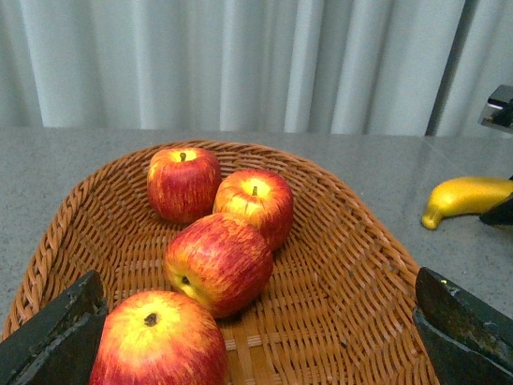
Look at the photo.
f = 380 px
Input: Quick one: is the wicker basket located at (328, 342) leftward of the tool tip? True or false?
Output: False.
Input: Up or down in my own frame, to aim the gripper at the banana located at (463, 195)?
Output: Down.
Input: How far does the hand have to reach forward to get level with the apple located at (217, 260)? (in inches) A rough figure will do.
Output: 4 inches.
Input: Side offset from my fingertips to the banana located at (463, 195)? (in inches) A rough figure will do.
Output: Right 10 inches.
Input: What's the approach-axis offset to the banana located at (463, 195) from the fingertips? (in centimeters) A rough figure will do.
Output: 27 centimeters.
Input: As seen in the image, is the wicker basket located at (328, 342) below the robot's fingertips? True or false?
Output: True.
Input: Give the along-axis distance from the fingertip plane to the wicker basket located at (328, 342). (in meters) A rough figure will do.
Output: 0.09 meters.
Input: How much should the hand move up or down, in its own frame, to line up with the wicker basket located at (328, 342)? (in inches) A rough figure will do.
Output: Down 5 inches.
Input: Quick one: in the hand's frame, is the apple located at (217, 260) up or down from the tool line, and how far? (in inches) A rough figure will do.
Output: Down 3 inches.
